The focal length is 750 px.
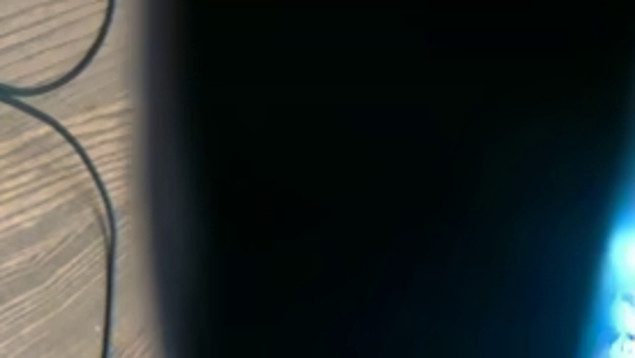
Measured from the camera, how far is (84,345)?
0.494 m

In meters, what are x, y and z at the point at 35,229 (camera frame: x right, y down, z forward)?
(-0.180, 0.033, 0.469)

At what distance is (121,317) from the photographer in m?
0.529

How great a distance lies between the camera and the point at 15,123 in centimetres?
46.4

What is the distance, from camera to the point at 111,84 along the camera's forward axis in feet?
1.789

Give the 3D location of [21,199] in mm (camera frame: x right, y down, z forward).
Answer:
(-186, 13, 462)

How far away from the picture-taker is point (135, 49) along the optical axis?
1.881 ft

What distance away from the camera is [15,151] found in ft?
1.514

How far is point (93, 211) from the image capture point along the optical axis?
0.515 m

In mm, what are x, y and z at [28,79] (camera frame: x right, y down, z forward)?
(-186, -63, 477)

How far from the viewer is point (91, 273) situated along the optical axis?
1.667 feet

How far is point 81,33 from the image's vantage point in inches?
20.65
